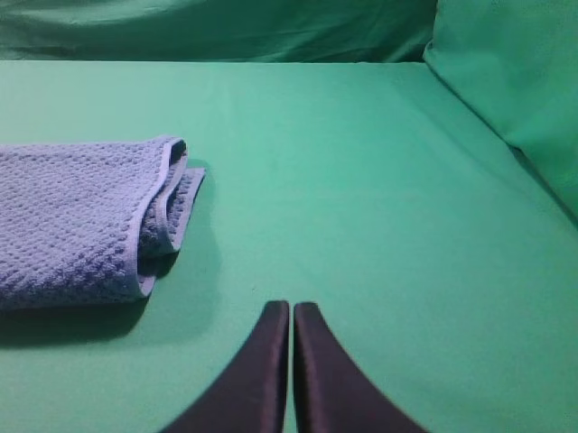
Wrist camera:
Input: How much distance separates the camera from the green cloth wall at [516, 81]?
A. 45 cm
B. 82 cm
Output: A. 45 cm
Input: What depth does the camera see the spot at [396, 409] at?
A. 7 cm
B. 10 cm
C. 5 cm
Output: A. 7 cm
Input: I need the actual distance from the spot at [362, 143] to the green cloth wall at [516, 81], not the on-screen one.
A. 11 cm
B. 7 cm
C. 16 cm
Output: C. 16 cm
Input: What is the distance between the camera and the spot at [362, 143]?
A. 48 cm
B. 143 cm
C. 83 cm
D. 27 cm
Output: A. 48 cm
Input: So how far away from us is the spot at [94, 132] in this picture?
A. 178 cm
B. 46 cm
C. 24 cm
D. 91 cm
Output: B. 46 cm
Input: Find the distance between the spot at [509, 262] and the camera.
A. 34 cm
B. 17 cm
Output: A. 34 cm
Input: For this image, determine the depth of the spot at [224, 240].
A. 17 cm
B. 24 cm
C. 12 cm
D. 34 cm
Output: D. 34 cm
Input: Compare the depth of the spot at [357, 171] and the spot at [51, 46]; which is closer to the camera?
A. the spot at [357, 171]
B. the spot at [51, 46]
Output: A. the spot at [357, 171]
